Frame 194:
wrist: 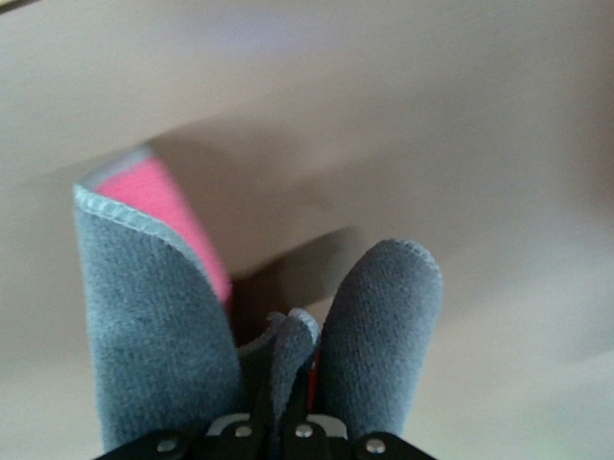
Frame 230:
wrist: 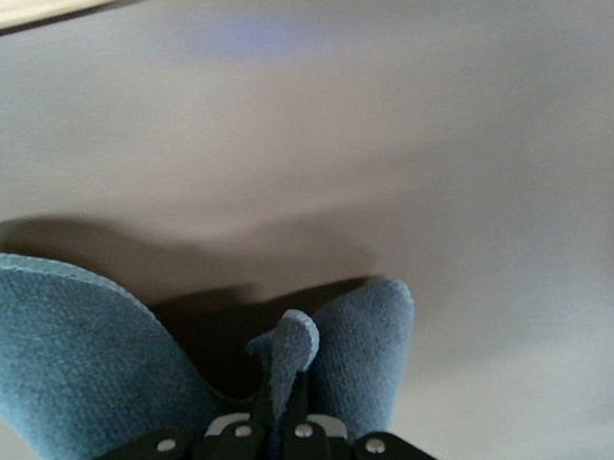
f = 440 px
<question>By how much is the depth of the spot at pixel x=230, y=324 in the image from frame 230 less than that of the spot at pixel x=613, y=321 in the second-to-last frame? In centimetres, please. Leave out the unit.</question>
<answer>8.8</answer>
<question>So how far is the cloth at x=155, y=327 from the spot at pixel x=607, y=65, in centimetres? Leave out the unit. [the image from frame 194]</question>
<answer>22.5</answer>
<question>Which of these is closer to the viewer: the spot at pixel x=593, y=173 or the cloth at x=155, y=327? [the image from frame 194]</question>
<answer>cloth at x=155, y=327</answer>
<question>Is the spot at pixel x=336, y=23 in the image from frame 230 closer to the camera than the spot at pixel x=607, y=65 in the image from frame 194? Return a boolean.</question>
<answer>True</answer>
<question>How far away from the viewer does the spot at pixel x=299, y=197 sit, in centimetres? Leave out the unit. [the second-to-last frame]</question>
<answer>20.8</answer>
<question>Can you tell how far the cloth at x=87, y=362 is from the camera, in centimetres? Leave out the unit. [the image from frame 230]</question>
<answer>13.8</answer>
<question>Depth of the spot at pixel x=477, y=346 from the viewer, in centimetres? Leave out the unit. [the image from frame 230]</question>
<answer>24.6</answer>
